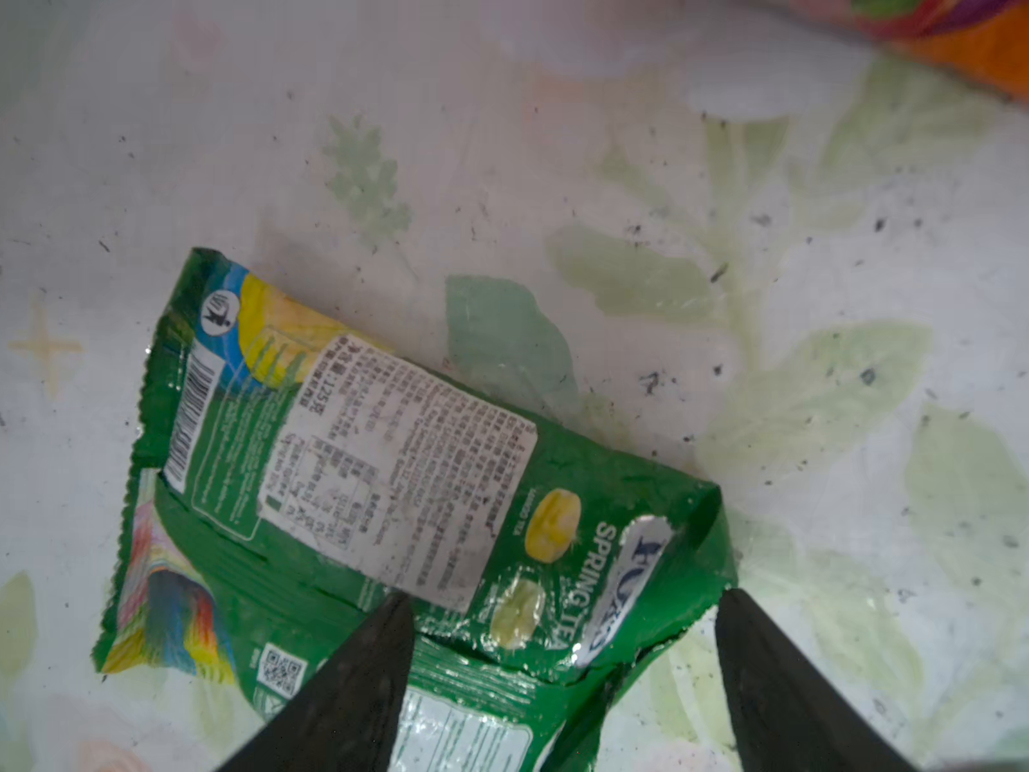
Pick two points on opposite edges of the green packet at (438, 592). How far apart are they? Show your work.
True span ≈ 15.3 cm
Edges: (133, 449), (630, 682)
Apparent span = √((630 - 133)² + (682 - 449)²) = 549 px
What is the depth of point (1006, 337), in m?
0.099
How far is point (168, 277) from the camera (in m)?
0.141
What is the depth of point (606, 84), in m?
0.108
